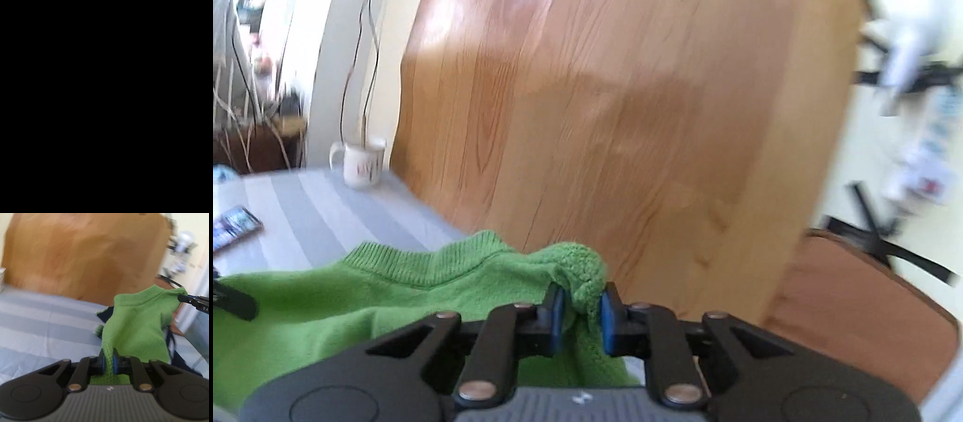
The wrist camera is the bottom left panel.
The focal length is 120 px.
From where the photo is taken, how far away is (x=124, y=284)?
1.793 ft

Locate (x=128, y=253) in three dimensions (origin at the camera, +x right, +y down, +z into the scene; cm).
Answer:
(10.0, -28.1, 47.1)

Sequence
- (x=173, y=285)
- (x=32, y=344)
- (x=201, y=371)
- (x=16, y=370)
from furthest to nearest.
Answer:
(x=173, y=285) > (x=201, y=371) > (x=32, y=344) > (x=16, y=370)

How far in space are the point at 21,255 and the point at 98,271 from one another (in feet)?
1.124

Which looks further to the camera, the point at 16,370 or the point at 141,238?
the point at 141,238

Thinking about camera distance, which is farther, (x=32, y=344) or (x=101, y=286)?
(x=101, y=286)

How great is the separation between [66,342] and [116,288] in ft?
1.200

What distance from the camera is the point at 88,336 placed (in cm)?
33.0

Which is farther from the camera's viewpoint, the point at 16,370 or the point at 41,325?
the point at 41,325

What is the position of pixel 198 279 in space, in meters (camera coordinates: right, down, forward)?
(0.637, -0.275, 0.612)

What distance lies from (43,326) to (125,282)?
16.04 inches

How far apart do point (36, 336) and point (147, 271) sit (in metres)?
0.543

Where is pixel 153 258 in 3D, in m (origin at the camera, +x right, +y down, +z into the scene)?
(0.238, -0.294, 0.504)

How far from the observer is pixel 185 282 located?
63.1 cm

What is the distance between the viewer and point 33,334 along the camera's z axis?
24.9 cm

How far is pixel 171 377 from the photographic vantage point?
6.0 cm

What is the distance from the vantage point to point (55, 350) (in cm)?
23.8

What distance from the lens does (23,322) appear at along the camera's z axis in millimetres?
265

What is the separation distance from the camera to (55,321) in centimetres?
32.7

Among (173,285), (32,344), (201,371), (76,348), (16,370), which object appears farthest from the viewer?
(173,285)

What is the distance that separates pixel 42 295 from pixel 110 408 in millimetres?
504

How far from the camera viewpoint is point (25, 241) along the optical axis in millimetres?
330

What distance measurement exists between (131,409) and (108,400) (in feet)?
0.040
